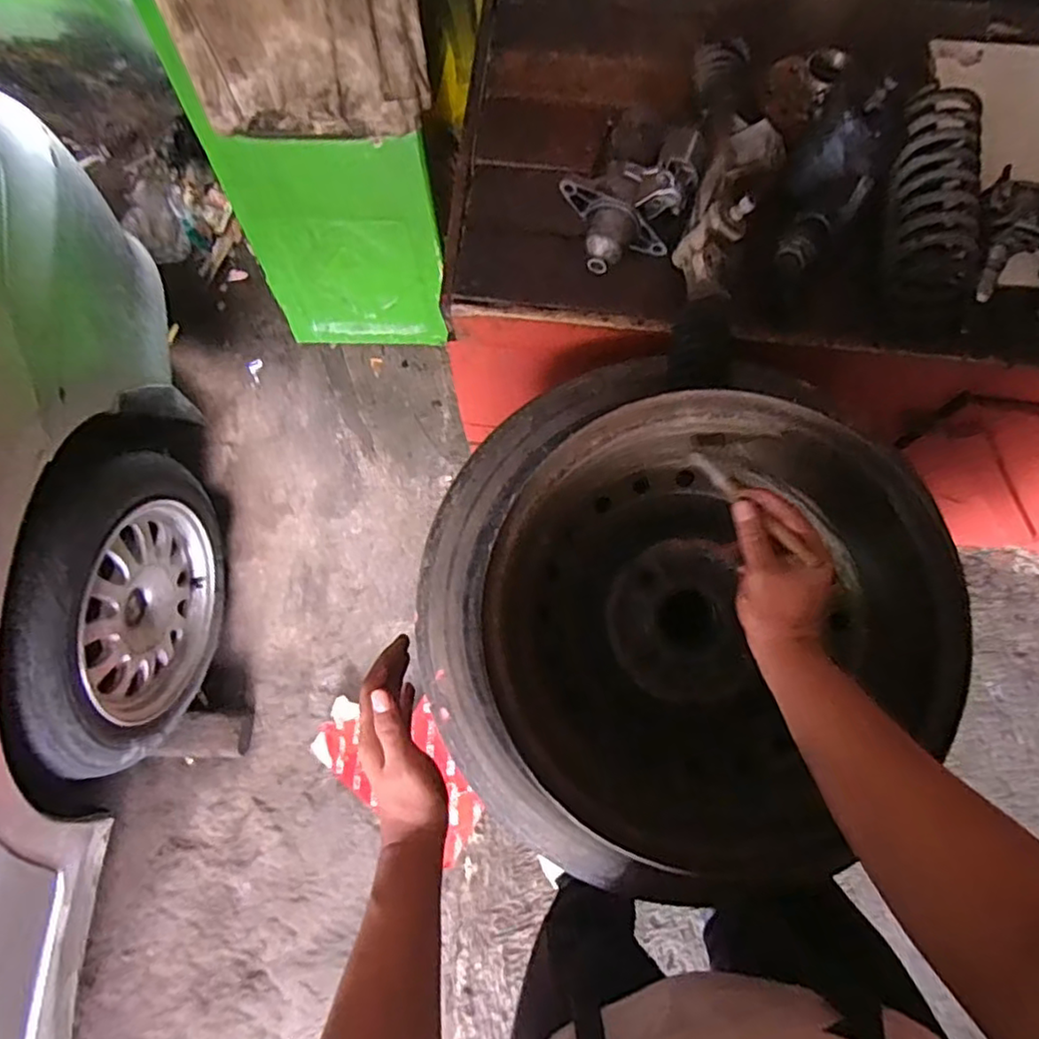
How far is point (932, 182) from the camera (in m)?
0.69
